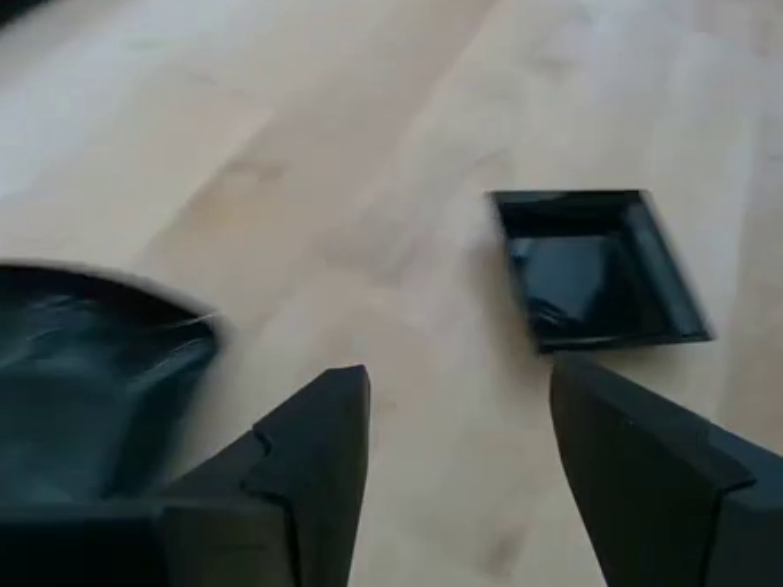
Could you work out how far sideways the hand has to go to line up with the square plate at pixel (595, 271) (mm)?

Right by 56 mm

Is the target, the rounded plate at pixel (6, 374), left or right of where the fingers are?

Left

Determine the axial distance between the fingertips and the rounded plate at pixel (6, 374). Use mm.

29 mm

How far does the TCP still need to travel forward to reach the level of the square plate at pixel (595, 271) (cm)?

9.1 cm

